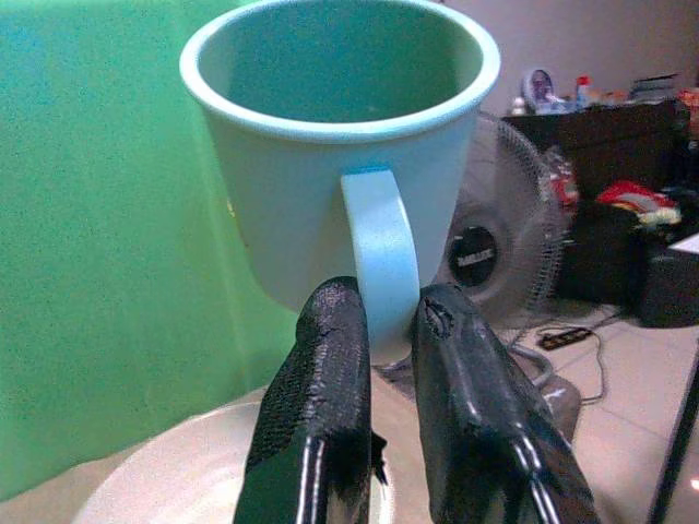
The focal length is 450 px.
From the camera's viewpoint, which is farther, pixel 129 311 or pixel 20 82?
pixel 129 311

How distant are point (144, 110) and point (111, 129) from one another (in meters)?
0.03

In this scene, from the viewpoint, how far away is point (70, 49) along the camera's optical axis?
1.071 feet

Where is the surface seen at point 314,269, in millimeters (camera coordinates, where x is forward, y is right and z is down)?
(125, -11, 2)

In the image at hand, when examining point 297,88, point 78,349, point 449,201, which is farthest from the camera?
point 78,349

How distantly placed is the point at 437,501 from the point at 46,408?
1.352 ft

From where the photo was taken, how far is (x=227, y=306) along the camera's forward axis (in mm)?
434

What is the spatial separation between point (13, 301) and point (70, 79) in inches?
6.91

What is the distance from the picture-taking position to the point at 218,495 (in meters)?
0.30

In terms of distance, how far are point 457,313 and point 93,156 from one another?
363mm

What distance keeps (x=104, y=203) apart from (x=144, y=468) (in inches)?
8.20

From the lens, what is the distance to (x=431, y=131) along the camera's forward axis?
9.9cm

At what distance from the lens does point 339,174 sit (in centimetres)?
9.8

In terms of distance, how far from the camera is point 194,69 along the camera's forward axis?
4.37 inches

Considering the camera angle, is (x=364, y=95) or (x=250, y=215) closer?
(x=250, y=215)

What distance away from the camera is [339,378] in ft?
0.21

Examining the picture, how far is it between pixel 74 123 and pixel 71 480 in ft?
0.92

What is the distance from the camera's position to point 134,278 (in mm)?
383

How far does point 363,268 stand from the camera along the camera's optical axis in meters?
0.09

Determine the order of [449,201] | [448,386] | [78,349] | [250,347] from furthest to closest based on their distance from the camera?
[250,347], [78,349], [449,201], [448,386]

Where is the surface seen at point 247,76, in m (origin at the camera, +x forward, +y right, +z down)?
(0.143, -0.034, -0.060)

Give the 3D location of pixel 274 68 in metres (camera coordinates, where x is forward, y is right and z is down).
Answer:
(0.148, -0.026, -0.065)
